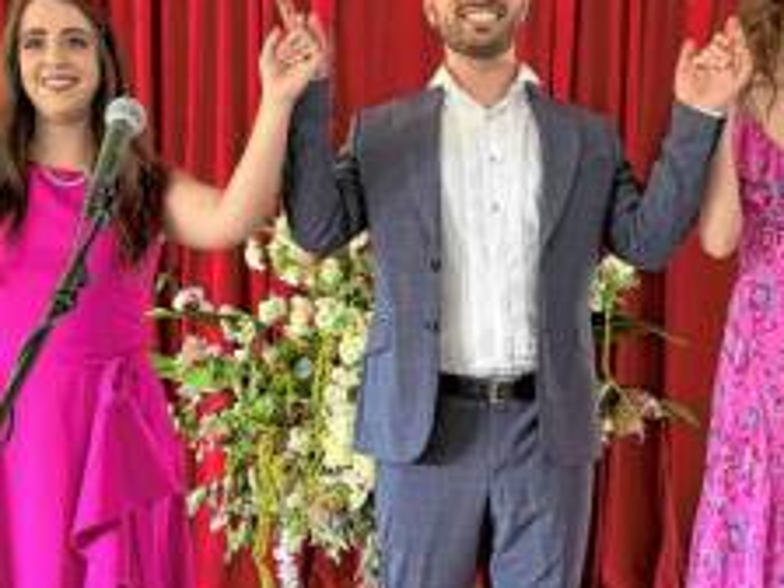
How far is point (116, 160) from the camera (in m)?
1.518
